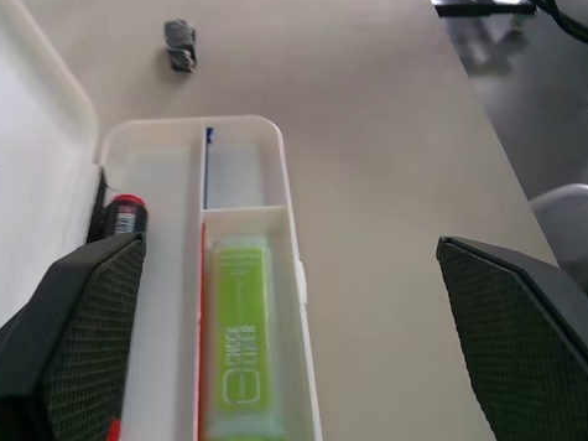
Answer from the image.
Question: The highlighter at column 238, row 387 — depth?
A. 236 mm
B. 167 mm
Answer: B. 167 mm

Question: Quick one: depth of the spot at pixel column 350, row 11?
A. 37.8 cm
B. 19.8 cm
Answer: A. 37.8 cm

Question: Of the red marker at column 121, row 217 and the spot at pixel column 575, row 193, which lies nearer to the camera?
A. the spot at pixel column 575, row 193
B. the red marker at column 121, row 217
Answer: B. the red marker at column 121, row 217

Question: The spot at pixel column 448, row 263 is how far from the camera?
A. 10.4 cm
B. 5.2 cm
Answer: A. 10.4 cm

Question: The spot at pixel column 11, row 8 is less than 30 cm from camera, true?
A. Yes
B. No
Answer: A. Yes

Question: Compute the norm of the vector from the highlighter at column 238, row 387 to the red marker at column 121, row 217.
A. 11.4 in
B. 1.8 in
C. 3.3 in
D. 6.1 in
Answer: C. 3.3 in

